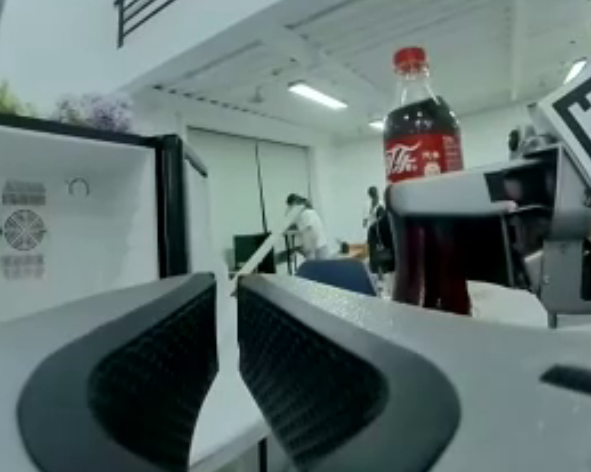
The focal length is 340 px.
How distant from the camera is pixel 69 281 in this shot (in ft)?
2.190

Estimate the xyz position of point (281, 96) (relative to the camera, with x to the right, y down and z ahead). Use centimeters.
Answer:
(-13.5, -165.6, 392.2)

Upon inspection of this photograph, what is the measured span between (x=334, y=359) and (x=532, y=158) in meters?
0.229

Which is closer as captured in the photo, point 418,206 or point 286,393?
point 286,393

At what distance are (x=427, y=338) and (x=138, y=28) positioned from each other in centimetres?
368.8

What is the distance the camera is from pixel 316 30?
2.540 m

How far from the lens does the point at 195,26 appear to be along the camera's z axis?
2351 millimetres

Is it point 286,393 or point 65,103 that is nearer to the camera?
point 286,393

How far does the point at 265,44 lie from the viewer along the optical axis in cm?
260.8

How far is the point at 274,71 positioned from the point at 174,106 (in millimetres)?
1321

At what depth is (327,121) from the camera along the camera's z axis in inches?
208.08

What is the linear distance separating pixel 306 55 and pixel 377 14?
2.482 feet

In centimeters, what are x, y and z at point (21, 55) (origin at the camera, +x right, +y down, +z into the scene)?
(-242.5, -143.2, 214.4)

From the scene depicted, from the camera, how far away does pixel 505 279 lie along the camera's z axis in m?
0.271

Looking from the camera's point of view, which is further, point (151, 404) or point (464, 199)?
point (464, 199)

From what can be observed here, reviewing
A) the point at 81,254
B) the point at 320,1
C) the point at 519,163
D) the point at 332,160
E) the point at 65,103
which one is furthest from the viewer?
the point at 332,160

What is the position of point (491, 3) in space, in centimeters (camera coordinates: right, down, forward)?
(180.6, -182.9, 237.2)

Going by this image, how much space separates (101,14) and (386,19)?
9.484 ft

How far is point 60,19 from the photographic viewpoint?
2.336 metres

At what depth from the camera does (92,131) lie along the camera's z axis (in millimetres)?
496

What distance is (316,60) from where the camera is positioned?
304.3 centimetres

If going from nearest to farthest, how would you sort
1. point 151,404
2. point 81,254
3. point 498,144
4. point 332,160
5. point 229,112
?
1. point 151,404
2. point 81,254
3. point 229,112
4. point 498,144
5. point 332,160

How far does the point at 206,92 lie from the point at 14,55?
2.042 m
